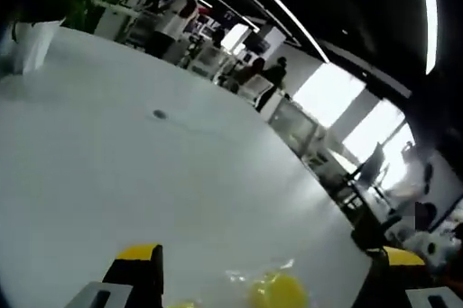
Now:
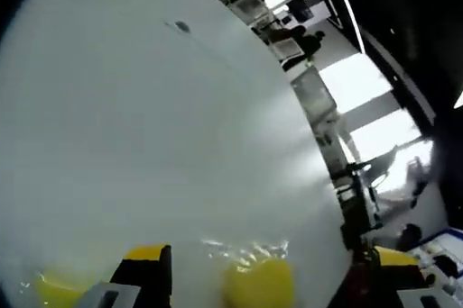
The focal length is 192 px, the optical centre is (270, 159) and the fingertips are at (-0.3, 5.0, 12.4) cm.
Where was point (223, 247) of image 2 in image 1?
[241, 275]
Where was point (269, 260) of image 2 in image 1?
[278, 277]
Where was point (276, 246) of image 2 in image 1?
[284, 265]
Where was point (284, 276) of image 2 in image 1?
[292, 287]
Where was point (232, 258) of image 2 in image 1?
[251, 281]
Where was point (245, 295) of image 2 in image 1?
out of view
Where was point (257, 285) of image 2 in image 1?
[273, 298]
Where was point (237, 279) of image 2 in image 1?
[259, 297]
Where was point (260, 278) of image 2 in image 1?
[273, 292]
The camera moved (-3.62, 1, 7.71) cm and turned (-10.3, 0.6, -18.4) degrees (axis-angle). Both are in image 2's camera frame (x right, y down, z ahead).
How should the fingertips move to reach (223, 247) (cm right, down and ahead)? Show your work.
Match in image 1: (241, 275)
Lens distortion: too large to triangulate
Depth by eye ≈ 18.4 cm
Right of the camera ≈ -5.0 cm
Down from the camera ≈ 9.3 cm
Offset = (right, down, depth) − fingertips = (-5.0, 9.3, 18.4) − (-0.3, 5.0, 12.4) = (-4.7, 4.3, 6.0) cm
Between the fingers? no
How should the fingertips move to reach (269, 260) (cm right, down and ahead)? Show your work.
Match in image 1: (278, 277)
Lens distortion: too large to triangulate
Depth by eye ≈ 18.1 cm
Right of the camera ≈ -0.1 cm
Down from the camera ≈ 10.6 cm
Offset = (right, down, depth) − fingertips = (-0.1, 10.6, 18.1) − (-0.3, 5.0, 12.4) = (0.2, 5.6, 5.7) cm
Between the fingers? no
